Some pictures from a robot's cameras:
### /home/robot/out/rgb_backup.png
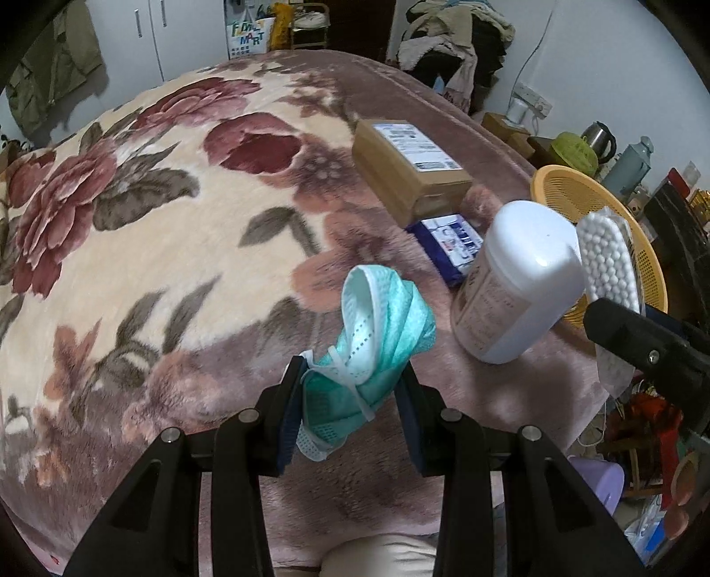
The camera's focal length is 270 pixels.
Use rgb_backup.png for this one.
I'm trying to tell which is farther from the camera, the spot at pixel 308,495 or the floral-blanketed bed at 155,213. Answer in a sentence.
That would be the floral-blanketed bed at 155,213.

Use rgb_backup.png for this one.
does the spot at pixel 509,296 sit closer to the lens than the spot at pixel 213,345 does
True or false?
True.

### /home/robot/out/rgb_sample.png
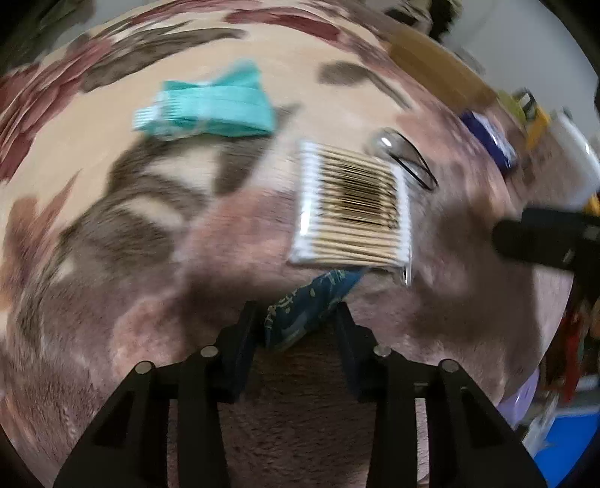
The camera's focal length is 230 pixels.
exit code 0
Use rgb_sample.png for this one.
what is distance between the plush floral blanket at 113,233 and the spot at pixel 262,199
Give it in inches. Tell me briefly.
Close to 3.6 inches.

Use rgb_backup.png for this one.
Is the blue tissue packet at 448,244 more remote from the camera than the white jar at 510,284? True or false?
True.

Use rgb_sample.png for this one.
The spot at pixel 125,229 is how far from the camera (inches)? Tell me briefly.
About 4.0 inches from the camera.

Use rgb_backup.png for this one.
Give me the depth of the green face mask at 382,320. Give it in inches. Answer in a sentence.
That's 3.5 inches.

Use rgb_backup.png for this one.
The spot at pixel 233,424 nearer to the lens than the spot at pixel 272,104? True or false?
True.

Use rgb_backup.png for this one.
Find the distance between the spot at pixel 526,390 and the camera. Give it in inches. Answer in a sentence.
The spot at pixel 526,390 sits about 9.6 inches away.

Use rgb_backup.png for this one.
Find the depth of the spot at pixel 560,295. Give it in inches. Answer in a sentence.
I'd estimate 6.2 inches.

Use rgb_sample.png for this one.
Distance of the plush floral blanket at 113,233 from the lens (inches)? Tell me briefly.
4.0 inches.

